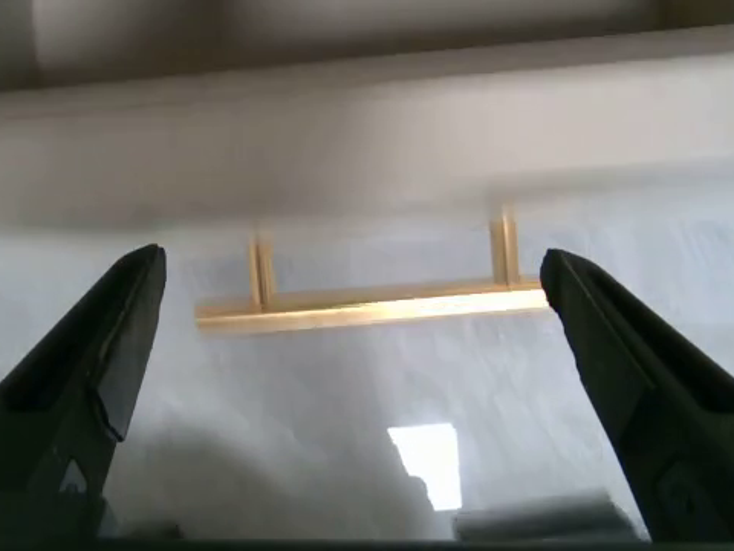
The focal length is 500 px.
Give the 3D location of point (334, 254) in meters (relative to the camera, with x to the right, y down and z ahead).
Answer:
(-0.044, -0.026, 0.640)

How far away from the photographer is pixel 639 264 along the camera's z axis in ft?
2.20

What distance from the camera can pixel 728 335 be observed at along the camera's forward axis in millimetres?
692

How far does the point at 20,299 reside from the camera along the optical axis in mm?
654

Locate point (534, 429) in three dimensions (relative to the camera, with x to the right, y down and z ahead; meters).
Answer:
(0.214, 0.200, 0.669)

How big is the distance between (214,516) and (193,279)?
1.067 feet

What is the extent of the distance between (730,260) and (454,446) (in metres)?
0.42

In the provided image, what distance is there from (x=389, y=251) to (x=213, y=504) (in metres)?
0.41

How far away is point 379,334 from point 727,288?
1.476 ft

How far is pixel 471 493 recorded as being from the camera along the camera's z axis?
2.220ft

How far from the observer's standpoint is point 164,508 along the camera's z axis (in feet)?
2.15

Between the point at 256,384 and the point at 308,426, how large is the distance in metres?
0.09

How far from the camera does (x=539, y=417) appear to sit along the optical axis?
667 mm

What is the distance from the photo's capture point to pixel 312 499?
2.180 ft

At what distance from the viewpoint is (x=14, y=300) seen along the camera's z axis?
65.4cm

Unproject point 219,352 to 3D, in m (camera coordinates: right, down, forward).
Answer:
(-0.198, 0.104, 0.652)

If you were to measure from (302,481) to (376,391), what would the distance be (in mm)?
159

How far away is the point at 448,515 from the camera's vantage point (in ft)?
2.23
